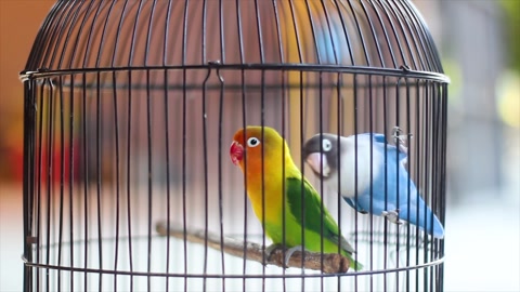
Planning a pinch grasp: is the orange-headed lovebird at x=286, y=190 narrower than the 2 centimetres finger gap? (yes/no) No
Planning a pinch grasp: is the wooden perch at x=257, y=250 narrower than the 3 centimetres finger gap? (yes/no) Yes
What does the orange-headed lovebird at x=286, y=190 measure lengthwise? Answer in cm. 14.9 centimetres
